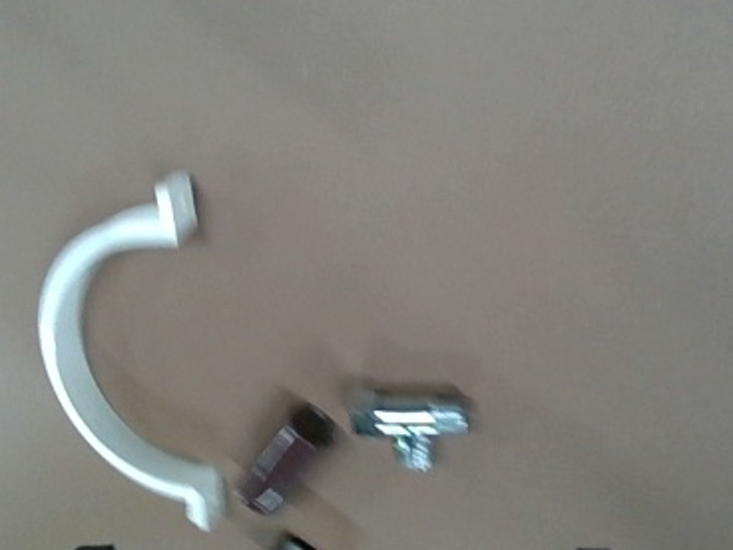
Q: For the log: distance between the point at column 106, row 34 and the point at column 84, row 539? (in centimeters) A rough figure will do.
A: 32
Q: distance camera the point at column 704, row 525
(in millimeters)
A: 384
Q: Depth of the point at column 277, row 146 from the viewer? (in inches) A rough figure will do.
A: 15
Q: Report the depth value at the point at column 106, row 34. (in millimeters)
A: 388
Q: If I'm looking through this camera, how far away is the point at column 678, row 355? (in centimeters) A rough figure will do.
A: 36
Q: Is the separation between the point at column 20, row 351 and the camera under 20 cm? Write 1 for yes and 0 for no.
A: 0
